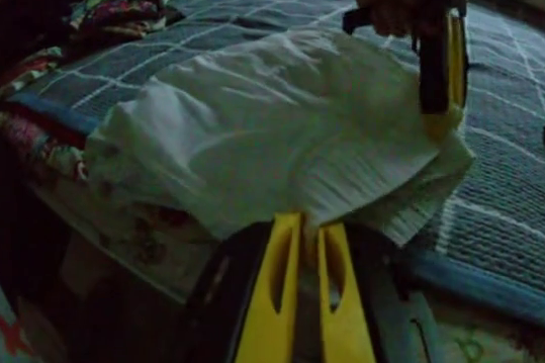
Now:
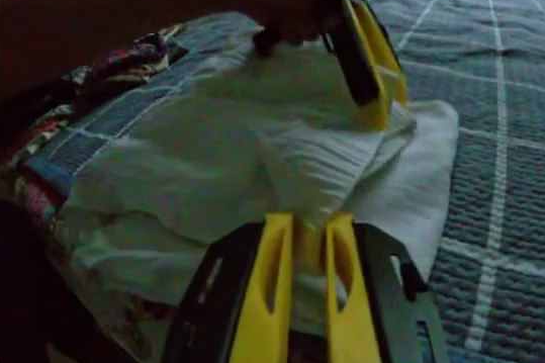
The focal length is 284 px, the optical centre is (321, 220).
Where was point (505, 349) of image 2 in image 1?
[463, 255]
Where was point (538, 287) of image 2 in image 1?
[485, 220]
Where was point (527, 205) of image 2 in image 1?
[477, 170]
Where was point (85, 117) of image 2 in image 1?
[77, 62]
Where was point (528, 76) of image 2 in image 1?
[488, 85]
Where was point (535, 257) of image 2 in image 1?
[483, 203]
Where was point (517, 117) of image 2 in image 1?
[474, 113]
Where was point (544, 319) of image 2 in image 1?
[491, 240]
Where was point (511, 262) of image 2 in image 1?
[464, 203]
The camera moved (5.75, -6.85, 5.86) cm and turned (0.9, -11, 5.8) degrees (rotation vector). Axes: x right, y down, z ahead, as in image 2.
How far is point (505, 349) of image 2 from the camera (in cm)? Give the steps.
In image 1: (463, 255)
Lens distortion: too large to triangulate
Estimated depth: about 16.2 cm
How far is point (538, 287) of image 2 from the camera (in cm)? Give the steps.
In image 1: (485, 220)
Lens distortion: too large to triangulate
Estimated depth: about 18.2 cm
